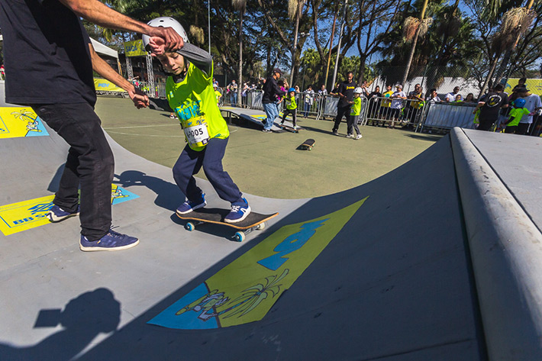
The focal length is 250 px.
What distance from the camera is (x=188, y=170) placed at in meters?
2.45

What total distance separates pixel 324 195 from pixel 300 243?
1.59m

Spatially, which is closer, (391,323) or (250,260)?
(391,323)

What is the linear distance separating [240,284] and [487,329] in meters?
1.38

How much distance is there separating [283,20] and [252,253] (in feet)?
107

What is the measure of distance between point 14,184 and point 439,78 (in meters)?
25.9

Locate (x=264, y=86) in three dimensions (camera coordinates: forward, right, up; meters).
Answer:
(9.02, -0.23, 3.35)

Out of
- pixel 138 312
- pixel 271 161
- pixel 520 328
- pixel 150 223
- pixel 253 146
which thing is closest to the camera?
pixel 520 328

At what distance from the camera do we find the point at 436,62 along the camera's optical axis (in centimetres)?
2273

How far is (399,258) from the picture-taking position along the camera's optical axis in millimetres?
957

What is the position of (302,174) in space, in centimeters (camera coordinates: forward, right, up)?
(471, 59, 11)

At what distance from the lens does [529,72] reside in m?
31.2

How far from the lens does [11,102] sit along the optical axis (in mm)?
1717

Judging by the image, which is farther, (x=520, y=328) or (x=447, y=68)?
(x=447, y=68)

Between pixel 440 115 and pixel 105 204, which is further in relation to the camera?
pixel 440 115

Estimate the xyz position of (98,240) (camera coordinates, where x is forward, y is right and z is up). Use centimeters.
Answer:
(202, -138, -48)

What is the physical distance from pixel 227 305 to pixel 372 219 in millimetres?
1021

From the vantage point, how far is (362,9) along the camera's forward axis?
21.8 metres

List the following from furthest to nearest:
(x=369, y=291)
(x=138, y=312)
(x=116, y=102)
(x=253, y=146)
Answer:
(x=116, y=102) > (x=253, y=146) > (x=138, y=312) > (x=369, y=291)

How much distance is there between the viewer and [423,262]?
833 mm

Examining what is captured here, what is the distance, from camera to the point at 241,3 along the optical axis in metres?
18.9

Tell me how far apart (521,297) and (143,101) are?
2.65 metres

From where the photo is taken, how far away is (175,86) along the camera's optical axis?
7.41ft
